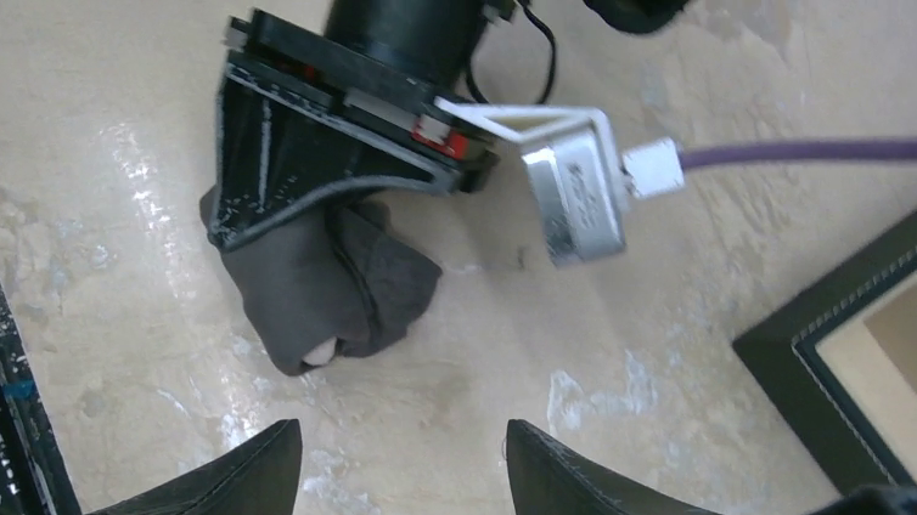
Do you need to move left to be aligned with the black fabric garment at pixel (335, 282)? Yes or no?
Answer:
Yes
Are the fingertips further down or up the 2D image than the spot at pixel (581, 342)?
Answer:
Down
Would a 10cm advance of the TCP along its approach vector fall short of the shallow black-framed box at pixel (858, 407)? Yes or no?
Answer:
No
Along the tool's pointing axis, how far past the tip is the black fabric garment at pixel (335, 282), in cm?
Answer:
9.2cm
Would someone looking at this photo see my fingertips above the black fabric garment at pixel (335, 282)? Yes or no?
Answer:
No
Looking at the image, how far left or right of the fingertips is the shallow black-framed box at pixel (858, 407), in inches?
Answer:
Right: 7.6in
